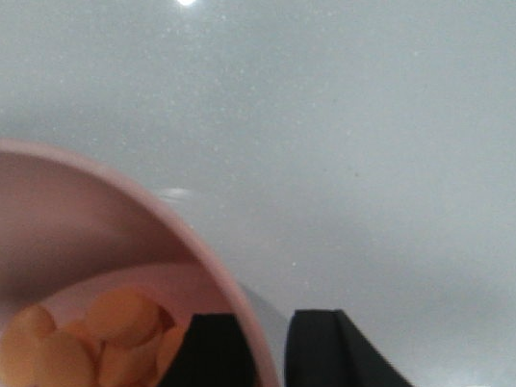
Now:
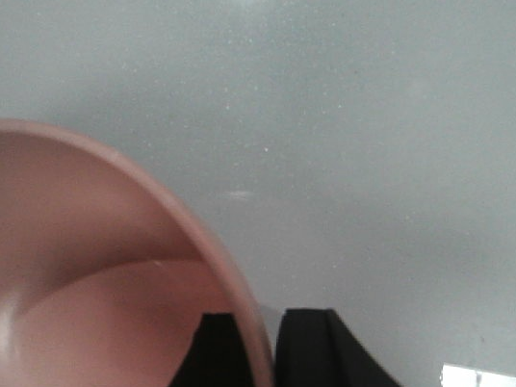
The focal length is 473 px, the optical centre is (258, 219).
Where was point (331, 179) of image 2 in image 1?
[332, 304]
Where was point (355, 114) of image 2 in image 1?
[357, 216]
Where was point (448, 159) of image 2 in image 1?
[481, 273]
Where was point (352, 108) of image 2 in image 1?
[352, 209]
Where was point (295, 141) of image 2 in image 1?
[280, 253]
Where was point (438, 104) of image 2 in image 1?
[462, 201]
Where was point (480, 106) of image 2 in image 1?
out of view
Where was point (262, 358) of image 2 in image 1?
on the gripper
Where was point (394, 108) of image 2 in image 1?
[406, 207]
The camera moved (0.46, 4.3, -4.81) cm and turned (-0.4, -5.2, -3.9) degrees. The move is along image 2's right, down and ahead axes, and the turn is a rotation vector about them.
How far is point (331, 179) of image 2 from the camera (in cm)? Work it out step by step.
Match in image 1: (332, 304)
Lens distortion: small
Without the rotation = (332, 304) rotated by (0.4, 5.2, 3.9) degrees = (371, 308)
Disparity in y = 308 - 179 = 129 px
Pixels from centre = 308 - 219 = 89 px
Depth = (focal length * move down - pixels from centre * move ahead) / disparity = (473 * 4.3 - 89 * (-4.81)) / 129 = (2033.9 - (-428.09)) / 129 = 2461.99 / 129 = 19.1 cm
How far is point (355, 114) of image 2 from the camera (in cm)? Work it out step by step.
Match in image 1: (357, 216)
Lens distortion: small
Without the rotation = (357, 216) rotated by (0.4, 5.2, 3.9) degrees = (403, 221)
Disparity in y = 221 - 114 = 107 px
Pixels from centre = 221 - 219 = 2 px
Depth = (focal length * move down - pixels from centre * move ahead) / disparity = (473 * 4.3 - 2 * (-4.81)) / 107 = (2033.9 - (-9.62)) / 107 = 2043.52 / 107 = 19.1 cm
